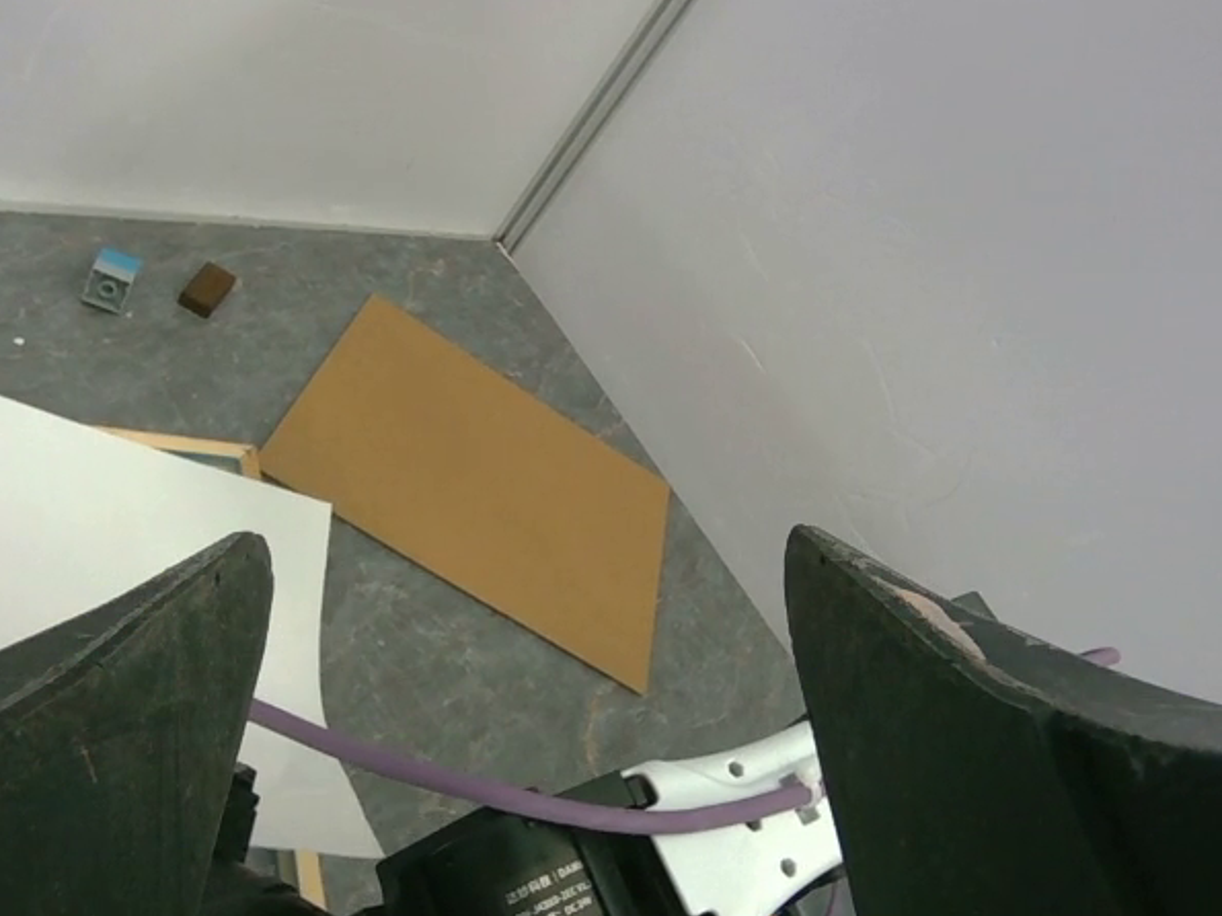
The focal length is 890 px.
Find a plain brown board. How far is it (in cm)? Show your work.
Position in the image: (452, 467)
Edge pixels: (313, 379), (658, 583)
Span in pixels = sqrt((658 - 313)^2 + (583 - 379)^2) = 401 px
Real span: about 40.2 cm
Distance = focal length * real span / span in pixels = 890 * 40.2 / 401 = 89.2 cm
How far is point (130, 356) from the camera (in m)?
0.735
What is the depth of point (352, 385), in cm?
85.6
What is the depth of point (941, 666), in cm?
9.2
